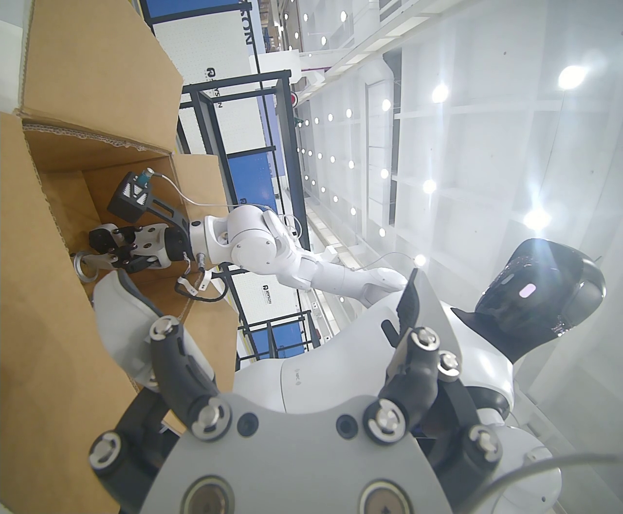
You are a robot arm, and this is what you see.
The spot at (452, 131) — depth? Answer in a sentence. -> The spot at (452, 131) sits 434 centimeters from the camera.
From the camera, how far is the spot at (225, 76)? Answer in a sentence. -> The spot at (225, 76) appears at a camera distance of 232 centimeters.
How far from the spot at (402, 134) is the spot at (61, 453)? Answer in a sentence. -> The Euclidean distance from the spot at (61, 453) to the spot at (402, 134) measures 684 centimeters.
